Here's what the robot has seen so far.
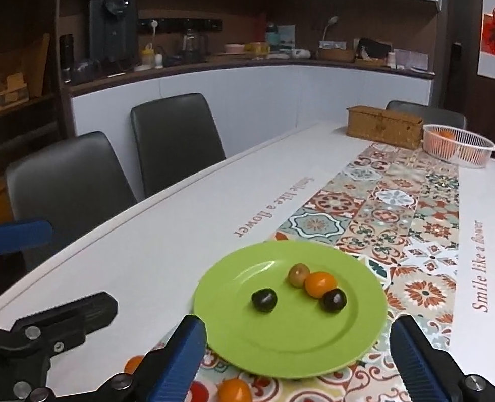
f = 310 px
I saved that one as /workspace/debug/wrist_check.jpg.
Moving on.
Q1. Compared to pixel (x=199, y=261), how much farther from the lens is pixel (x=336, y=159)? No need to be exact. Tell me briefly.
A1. Close to 361 mm.

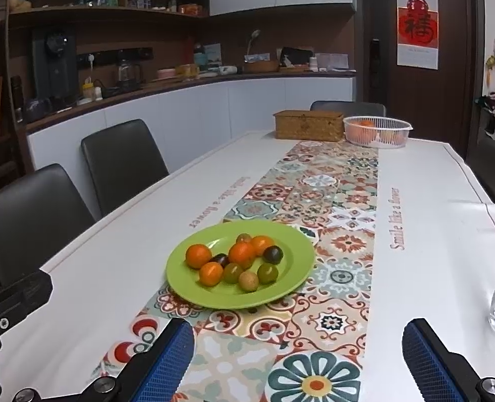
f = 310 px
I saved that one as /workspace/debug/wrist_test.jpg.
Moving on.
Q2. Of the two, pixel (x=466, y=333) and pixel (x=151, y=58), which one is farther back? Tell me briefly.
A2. Probably pixel (x=151, y=58).

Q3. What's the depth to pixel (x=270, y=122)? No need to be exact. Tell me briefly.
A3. Looks like 2136 mm.

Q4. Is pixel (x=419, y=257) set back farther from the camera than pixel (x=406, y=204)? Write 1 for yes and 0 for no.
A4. 0

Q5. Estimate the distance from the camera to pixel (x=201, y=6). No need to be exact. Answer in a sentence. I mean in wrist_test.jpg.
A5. It's roughly 2012 mm from the lens.

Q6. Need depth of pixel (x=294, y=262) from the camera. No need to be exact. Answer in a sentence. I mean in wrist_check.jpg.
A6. Its depth is about 398 mm.

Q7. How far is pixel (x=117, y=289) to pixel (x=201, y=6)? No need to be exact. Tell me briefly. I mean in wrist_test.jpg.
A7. Close to 2255 mm.

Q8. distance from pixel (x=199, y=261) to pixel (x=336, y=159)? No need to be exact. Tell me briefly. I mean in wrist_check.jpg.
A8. Estimated: 508 mm.

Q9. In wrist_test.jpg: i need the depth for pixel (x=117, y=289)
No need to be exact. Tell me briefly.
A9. Maybe 433 mm.

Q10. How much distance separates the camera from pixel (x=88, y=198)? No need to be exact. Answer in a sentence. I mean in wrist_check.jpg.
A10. It's roughly 830 mm from the lens.

